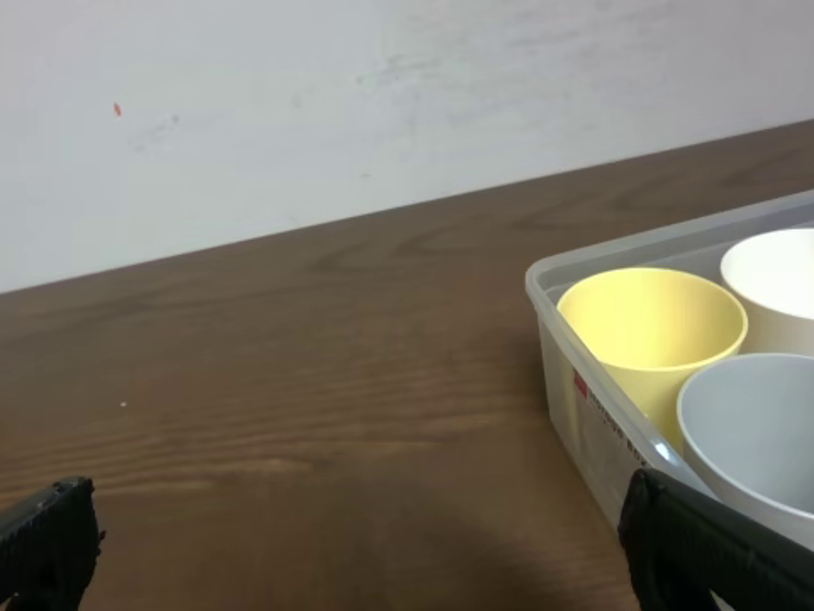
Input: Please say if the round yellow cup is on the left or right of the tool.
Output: Going by the photo, right.
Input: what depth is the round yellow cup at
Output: About 0.275m from the camera.
